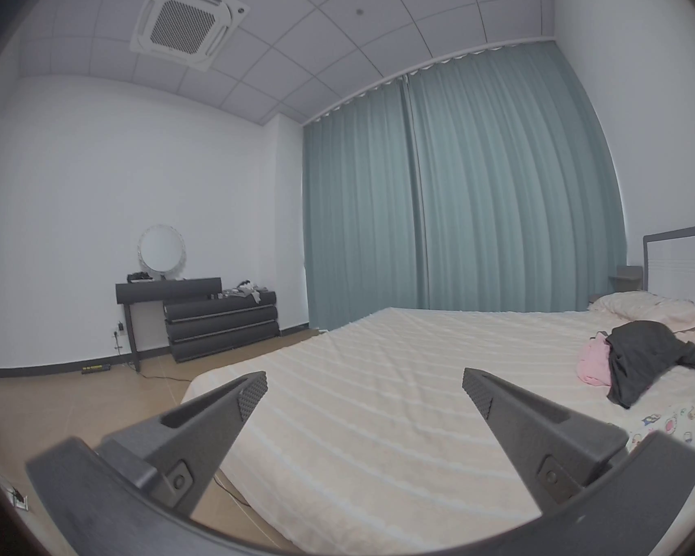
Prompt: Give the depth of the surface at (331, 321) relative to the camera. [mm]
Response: Approximately 2434 millimetres

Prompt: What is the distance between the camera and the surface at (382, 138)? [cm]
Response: Approximately 193.8 centimetres

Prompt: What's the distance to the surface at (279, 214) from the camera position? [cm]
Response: Approximately 242.9 centimetres

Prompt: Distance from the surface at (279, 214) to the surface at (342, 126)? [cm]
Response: Approximately 133.6 centimetres

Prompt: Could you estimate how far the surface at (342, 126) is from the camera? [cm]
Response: Approximately 225.1 centimetres

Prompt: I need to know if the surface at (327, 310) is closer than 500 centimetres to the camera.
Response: Yes

